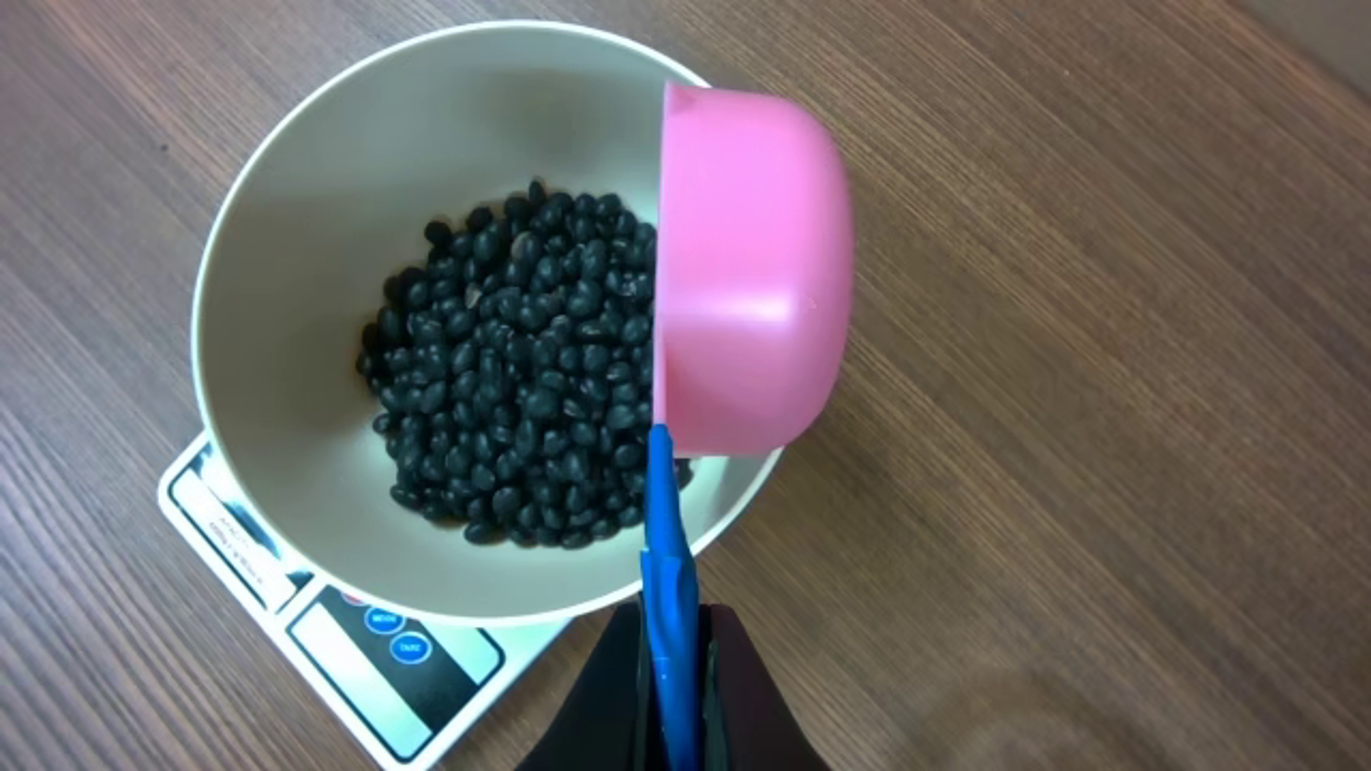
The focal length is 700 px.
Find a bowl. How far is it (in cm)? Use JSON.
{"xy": [260, 236], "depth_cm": 19.9}
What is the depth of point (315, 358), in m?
0.223
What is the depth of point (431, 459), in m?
0.220
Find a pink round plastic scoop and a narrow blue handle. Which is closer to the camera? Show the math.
Pink round plastic scoop: pixel (737, 270), depth: about 12.5 cm
Narrow blue handle: pixel (667, 579), depth: about 7.9 cm
Comparison: 7.9 < 12.5
Answer: narrow blue handle
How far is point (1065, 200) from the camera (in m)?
0.292
